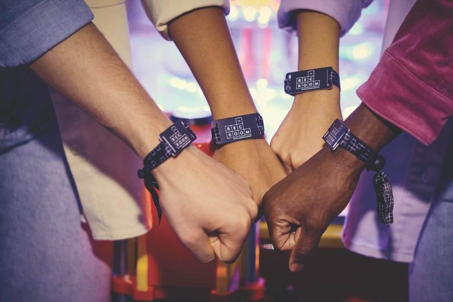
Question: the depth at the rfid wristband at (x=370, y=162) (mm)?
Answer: 518 millimetres

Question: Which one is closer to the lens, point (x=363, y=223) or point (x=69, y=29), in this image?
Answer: Point (x=69, y=29)

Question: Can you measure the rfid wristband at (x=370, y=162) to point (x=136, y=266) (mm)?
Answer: 419 millimetres

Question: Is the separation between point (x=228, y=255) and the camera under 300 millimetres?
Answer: Nope

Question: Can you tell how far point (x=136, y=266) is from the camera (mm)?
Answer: 748 millimetres

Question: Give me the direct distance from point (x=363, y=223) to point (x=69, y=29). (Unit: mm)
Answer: 444 millimetres

